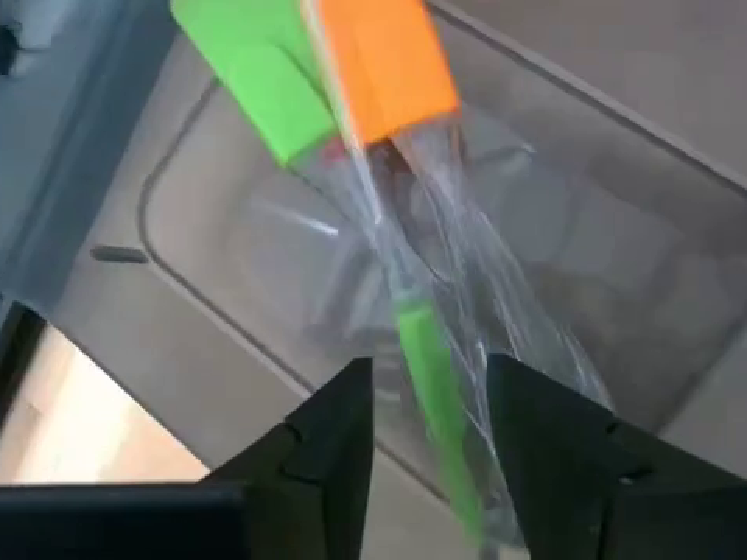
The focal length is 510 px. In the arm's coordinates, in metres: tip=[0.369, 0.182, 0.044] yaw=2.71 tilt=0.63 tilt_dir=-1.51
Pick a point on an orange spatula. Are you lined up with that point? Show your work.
Orange spatula: at (378, 63)
Spot straight below the gripper: (454, 376)
Error right in the picture: about -0.014 m
Error up in the picture: about 0.086 m
Picture right, in the arm's axes = (cos(yaw), sin(yaw)) = (cos(2.71), sin(2.71)) = (-0.908, 0.418)
Picture up, in the arm's axes = (-sin(yaw), cos(yaw)) = (-0.418, -0.908)
Move = error right * picture right + error up * picture up = -0.014 * (-0.908, 0.418) + 0.086 * (-0.418, -0.908) = (-0.023, -0.084) m
Goal = tip + move = (0.369, 0.182) + (-0.023, -0.084) = (0.346, 0.098) m
Distance to move = sqrt((-0.023)^2 + (-0.084)^2) = 0.087 m
Lined up (within 0.02 m)? 0.087 >= 0.02, so no
